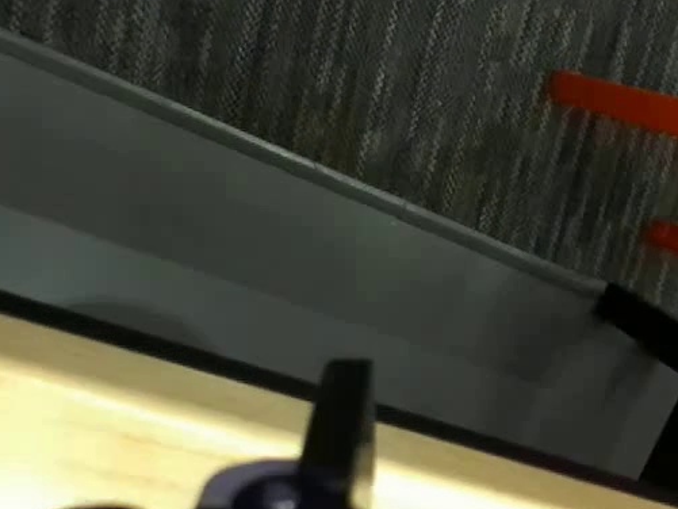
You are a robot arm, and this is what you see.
Question: which of the spot at (30, 382) and the spot at (382, 118) does the camera see from farther away
Answer: The spot at (382, 118)

Question: How far from the camera would you say the spot at (268, 314) is?
Answer: 4.2 feet

Question: So how far away from us is the spot at (280, 41) in this picture?
Answer: 4.0 feet

Question: which one closer to camera, the spot at (172, 469) or the spot at (228, 278)?
Answer: The spot at (172, 469)

